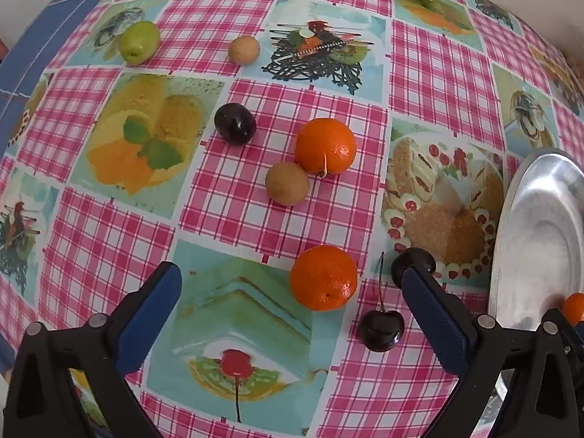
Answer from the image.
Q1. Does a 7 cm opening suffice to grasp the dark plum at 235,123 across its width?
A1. Yes.

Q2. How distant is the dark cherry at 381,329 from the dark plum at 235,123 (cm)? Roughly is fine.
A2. They're about 15 cm apart.

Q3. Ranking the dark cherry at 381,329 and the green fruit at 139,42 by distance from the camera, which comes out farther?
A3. The green fruit.

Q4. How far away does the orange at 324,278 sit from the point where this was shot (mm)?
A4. Close to 124 mm.

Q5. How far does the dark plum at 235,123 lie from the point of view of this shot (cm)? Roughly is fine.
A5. 16 cm, roughly.

